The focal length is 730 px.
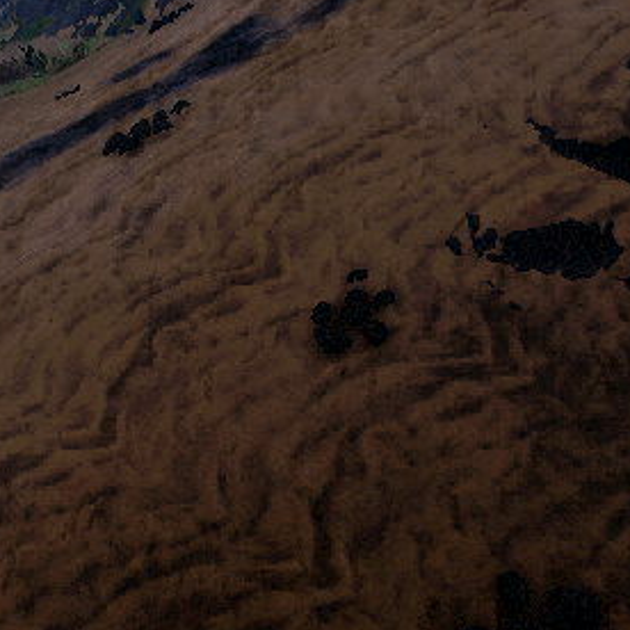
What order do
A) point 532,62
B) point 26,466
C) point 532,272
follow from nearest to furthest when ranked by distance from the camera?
point 26,466 → point 532,272 → point 532,62

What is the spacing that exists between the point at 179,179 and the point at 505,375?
9.80 ft

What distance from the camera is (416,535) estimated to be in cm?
305

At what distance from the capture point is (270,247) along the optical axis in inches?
182

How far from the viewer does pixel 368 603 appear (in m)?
2.79

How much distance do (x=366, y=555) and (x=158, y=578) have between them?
880 mm

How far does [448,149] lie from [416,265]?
945 millimetres

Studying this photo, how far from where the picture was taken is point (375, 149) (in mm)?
5080

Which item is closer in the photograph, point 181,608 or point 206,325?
point 181,608

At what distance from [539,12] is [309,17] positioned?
8.48 feet

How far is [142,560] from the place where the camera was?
3.00m

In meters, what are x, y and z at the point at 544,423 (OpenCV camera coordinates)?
(0.99, 0.52, 3.49)

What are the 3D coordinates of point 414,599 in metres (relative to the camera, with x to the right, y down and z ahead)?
(0.38, 1.10, 2.79)

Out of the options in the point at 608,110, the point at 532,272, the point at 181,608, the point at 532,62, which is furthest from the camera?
the point at 532,62

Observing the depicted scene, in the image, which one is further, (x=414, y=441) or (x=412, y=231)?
(x=412, y=231)

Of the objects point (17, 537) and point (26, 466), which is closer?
point (17, 537)

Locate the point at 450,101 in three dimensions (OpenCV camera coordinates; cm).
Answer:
(78, -126, 525)

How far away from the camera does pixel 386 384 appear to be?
3703 millimetres

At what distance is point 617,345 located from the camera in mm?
3728

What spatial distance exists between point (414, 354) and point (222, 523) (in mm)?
1301

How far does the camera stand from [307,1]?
321 inches

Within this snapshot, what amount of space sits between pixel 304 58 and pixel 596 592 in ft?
17.1

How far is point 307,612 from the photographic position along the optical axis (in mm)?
2747
